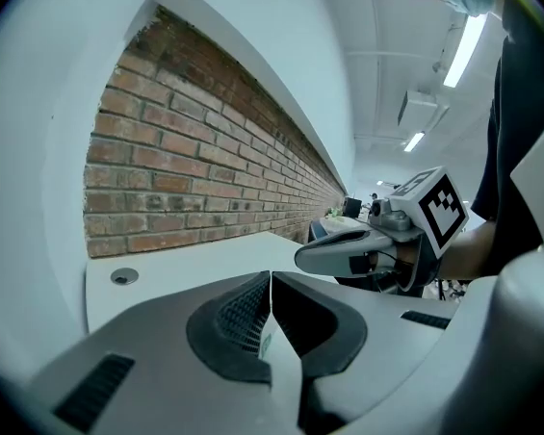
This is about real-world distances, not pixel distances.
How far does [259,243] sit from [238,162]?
1.290 ft

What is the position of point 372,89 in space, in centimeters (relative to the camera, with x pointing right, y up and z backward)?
(178.8, 222.1, -166.5)

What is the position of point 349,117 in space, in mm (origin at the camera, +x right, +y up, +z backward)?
(1331, 1682, -1967)

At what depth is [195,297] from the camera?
65mm

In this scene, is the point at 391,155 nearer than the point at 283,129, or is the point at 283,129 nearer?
the point at 283,129

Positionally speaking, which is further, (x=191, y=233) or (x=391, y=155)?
(x=391, y=155)

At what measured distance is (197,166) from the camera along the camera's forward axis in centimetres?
43.0

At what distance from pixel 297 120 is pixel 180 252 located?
0.87 m

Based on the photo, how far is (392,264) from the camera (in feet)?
0.39

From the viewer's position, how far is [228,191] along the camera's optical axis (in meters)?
0.58

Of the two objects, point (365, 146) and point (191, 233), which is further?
point (365, 146)

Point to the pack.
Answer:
[266,345]

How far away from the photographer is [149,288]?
0.25 meters

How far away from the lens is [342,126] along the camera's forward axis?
154.6 centimetres

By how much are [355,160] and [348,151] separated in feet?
6.89

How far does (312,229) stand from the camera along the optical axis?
1.23 meters

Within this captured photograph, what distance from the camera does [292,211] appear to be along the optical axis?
117.9 centimetres

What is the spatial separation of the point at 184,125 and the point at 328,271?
50.5 centimetres
